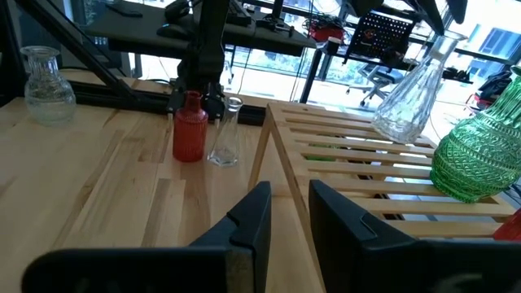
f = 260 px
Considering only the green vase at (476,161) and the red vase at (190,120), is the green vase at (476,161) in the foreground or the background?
The foreground
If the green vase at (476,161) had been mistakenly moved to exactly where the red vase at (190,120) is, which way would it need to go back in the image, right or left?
Right
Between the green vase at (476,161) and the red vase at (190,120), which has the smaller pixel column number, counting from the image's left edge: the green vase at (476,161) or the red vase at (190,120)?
The red vase
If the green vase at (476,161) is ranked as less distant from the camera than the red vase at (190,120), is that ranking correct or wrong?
Correct
